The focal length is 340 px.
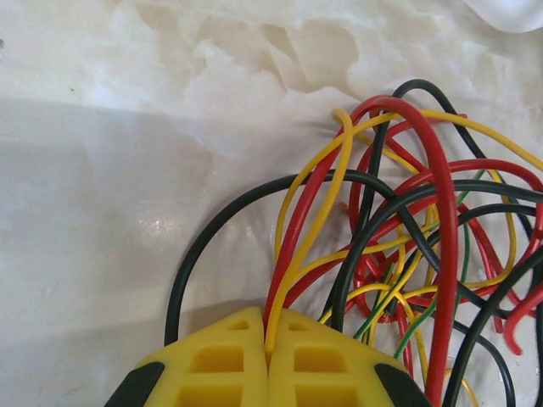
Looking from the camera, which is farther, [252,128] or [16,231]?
[252,128]

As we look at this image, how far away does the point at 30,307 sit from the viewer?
72 millimetres

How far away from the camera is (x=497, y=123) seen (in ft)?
0.55

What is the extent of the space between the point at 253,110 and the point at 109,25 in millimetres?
43

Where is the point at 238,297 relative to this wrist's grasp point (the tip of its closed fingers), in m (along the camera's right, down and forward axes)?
(-0.009, -0.008, 0.003)

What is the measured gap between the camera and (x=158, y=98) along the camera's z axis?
86mm

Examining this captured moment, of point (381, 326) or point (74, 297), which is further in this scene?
point (381, 326)

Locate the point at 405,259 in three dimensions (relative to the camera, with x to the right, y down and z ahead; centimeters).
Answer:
(4.8, 1.8, 11.4)

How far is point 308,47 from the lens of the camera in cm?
11.1

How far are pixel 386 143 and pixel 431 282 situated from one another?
58 millimetres

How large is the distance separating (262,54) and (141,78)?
0.04m

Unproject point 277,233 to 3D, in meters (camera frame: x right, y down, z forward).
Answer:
(0.004, 0.008, 0.100)

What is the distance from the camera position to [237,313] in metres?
0.09

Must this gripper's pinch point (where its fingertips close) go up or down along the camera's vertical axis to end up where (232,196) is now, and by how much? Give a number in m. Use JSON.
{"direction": "up", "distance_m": 0.037}

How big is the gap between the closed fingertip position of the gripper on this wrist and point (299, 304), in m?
0.02

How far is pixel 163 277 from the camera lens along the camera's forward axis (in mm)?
86

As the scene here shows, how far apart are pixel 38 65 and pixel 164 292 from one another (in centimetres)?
6.0

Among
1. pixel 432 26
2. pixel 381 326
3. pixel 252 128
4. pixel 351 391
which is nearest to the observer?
pixel 351 391

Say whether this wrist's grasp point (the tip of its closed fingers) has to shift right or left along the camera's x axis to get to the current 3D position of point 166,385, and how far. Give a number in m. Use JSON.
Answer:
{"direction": "left", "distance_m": 0.018}

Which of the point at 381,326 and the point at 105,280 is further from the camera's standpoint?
the point at 381,326

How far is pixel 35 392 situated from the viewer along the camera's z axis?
0.07 m

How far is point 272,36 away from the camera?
4.09 inches

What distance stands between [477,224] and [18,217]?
159 millimetres

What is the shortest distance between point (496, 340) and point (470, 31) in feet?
0.49

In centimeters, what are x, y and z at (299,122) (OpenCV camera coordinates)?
(1.1, -2.7, 10.8)

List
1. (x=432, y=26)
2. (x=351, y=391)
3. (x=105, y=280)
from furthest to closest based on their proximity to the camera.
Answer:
1. (x=432, y=26)
2. (x=105, y=280)
3. (x=351, y=391)

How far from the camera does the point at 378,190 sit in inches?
3.70
